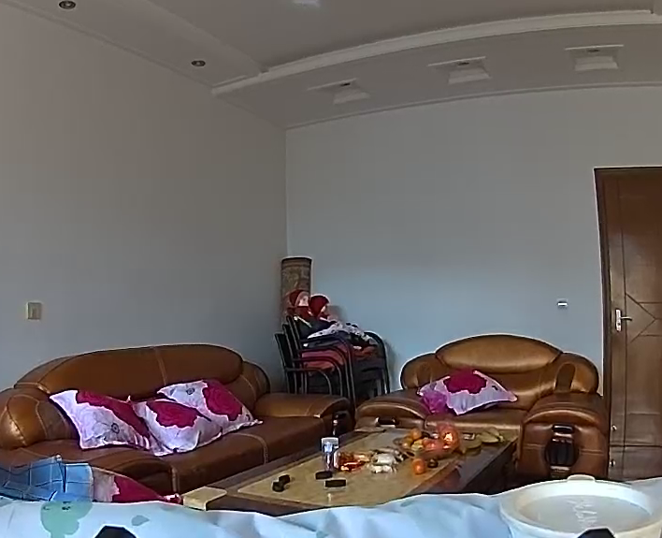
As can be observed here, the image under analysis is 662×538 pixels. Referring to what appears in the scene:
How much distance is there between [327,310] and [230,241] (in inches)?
37.93

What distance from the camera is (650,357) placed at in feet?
12.46

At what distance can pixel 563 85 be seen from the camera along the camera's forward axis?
4.20 m

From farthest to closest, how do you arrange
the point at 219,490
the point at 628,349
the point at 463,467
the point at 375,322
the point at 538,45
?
the point at 375,322, the point at 628,349, the point at 538,45, the point at 463,467, the point at 219,490

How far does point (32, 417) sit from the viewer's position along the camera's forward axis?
2306mm

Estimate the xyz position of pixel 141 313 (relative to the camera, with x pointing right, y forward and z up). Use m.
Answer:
(-1.202, 3.512, -0.257)

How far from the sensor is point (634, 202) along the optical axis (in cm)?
397.6

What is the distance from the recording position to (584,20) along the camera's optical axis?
10.556 feet

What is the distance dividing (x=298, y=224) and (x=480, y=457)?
3361mm

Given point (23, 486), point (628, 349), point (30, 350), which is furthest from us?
point (628, 349)

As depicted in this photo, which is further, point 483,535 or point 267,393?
point 267,393

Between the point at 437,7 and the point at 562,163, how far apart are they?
1658mm

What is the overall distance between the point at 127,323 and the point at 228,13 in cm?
203.4

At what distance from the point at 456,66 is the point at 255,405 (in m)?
2.80

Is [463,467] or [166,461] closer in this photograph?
[463,467]

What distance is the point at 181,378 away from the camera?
130.47 inches

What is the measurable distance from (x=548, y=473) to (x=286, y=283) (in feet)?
9.20

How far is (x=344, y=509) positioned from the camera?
40.8 centimetres

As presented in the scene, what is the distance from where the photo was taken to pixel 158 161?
3.81 m

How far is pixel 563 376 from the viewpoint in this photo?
11.696ft

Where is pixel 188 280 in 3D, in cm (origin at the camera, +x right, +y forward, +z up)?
(-99.2, 393.9, -6.1)

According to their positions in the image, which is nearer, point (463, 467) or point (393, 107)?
point (463, 467)

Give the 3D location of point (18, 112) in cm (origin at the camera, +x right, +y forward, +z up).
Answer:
(-173.0, 280.7, 94.3)
